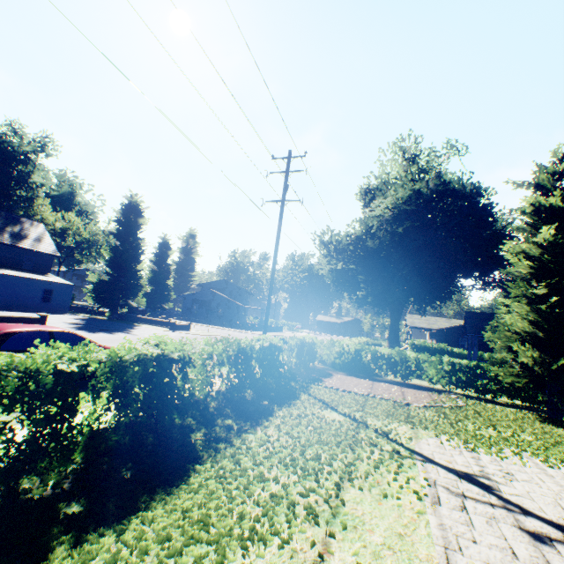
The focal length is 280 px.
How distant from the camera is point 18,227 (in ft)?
114

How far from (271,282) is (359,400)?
6.98m

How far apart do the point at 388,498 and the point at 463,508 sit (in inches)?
49.2

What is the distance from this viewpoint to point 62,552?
2.92 metres

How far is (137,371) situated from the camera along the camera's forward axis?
206 inches

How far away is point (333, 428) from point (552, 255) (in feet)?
41.6

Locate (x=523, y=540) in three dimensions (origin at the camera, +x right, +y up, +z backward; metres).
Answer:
(3.47, -3.72, -4.06)

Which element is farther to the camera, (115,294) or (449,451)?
(115,294)

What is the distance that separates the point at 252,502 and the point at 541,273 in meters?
15.3

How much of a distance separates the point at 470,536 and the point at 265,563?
3025mm

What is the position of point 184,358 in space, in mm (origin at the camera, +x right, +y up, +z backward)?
(-2188, -1713, -6336)

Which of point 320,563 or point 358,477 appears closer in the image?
point 320,563

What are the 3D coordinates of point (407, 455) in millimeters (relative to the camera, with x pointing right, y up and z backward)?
(2881, -3972, -6469)

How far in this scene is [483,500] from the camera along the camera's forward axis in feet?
16.4

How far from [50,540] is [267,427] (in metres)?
4.55

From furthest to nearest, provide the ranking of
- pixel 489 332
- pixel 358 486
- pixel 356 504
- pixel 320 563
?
pixel 489 332
pixel 358 486
pixel 356 504
pixel 320 563

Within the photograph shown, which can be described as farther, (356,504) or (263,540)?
(356,504)

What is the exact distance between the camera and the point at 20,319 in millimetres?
16969

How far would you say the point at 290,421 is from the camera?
7469 millimetres

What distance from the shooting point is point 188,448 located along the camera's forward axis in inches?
208

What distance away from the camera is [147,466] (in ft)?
14.9

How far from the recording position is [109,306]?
33.3 meters

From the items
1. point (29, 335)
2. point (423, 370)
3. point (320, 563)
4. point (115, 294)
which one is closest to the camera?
point (320, 563)
